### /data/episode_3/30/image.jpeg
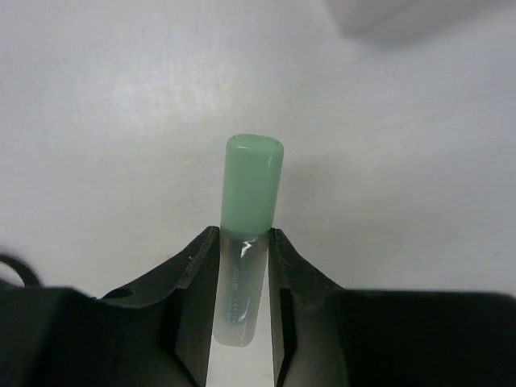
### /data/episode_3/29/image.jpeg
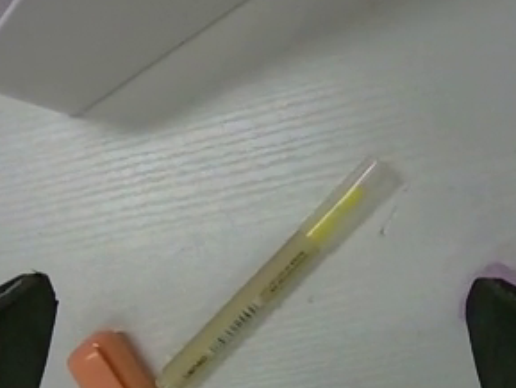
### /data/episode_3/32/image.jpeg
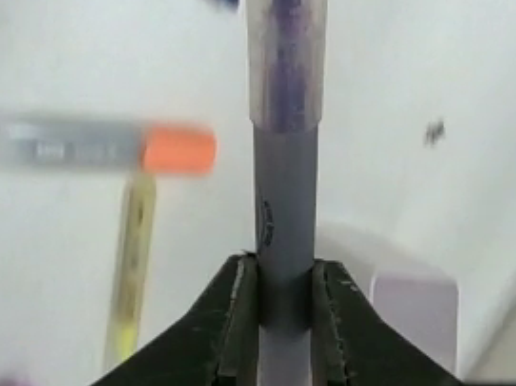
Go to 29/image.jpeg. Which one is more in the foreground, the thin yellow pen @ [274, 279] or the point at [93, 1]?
point at [93, 1]

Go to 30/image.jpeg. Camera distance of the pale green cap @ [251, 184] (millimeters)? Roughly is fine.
139

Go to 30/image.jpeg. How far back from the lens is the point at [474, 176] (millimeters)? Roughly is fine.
210

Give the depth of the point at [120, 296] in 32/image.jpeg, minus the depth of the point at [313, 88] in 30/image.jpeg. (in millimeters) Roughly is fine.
183

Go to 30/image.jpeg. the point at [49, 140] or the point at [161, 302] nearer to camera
point at [161, 302]

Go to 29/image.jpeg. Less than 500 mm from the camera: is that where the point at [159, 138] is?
yes

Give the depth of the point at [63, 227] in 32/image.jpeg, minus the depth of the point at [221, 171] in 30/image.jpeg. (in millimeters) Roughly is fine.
135

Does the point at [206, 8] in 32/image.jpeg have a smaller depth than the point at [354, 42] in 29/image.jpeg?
no

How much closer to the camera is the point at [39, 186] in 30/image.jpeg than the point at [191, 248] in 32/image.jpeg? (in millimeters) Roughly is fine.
183

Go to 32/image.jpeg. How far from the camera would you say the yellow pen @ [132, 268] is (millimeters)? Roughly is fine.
381

